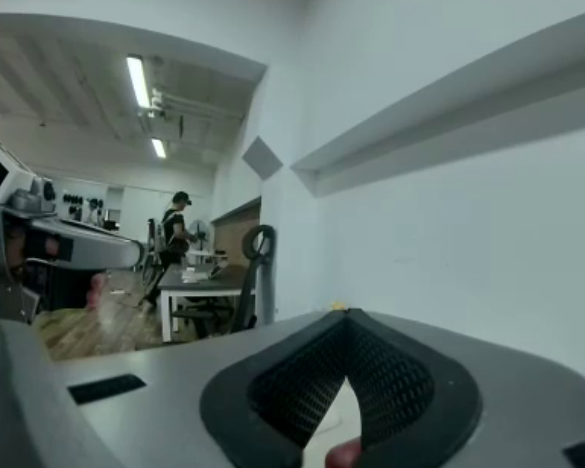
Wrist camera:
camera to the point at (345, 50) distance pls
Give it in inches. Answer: Its depth is about 28.5 in.
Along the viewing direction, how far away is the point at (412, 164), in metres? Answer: Looks like 0.627 m.
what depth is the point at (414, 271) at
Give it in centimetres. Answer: I'd estimate 61.8 cm.
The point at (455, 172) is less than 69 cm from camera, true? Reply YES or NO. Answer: YES.
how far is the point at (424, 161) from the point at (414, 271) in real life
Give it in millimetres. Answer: Somewhere around 335 mm.
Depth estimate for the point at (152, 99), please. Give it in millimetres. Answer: Its depth is about 2734 mm.
